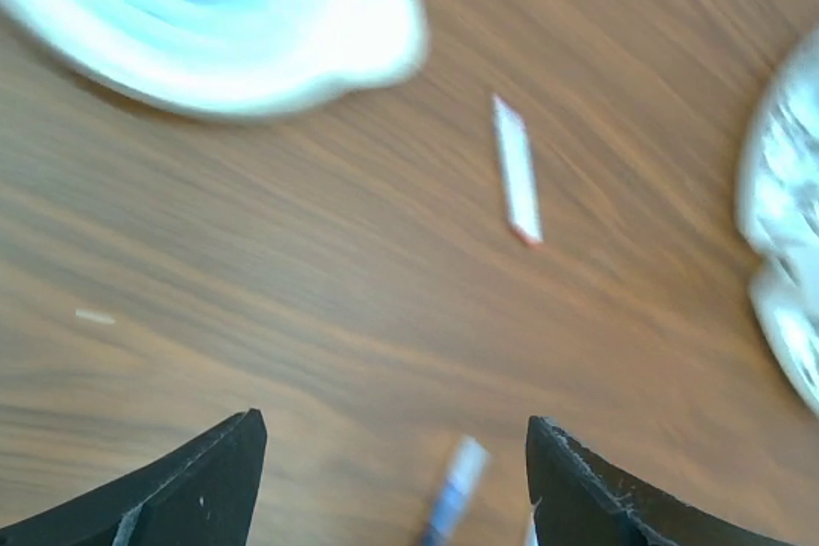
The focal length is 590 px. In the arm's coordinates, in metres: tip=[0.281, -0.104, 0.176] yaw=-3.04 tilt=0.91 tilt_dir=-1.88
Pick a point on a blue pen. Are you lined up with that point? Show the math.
Blue pen: pixel (470, 458)
Going straight down, the gripper lands at: (251, 374)
Gap right in the picture ≈ 0.132 m
Gap up in the picture ≈ -0.058 m
Picture right, in the arm's axes = (cos(yaw), sin(yaw)) = (cos(-3.04), sin(-3.04)) = (-0.995, -0.101)
Picture up, in the arm's axes = (-sin(yaw), cos(yaw)) = (0.101, -0.995)
Move = gap right × picture right + gap up × picture up = 0.132 × (-0.995, -0.101) + (-0.058) × (0.101, -0.995) = (-0.137, 0.044) m
Goal = tip + move = (0.281, -0.104) + (-0.137, 0.044) = (0.144, -0.060) m
Distance to move = √((-0.137)² + 0.044²) = 0.144 m
Lined up (within 0.02 m)? 0.144 ≥ 0.02, so no
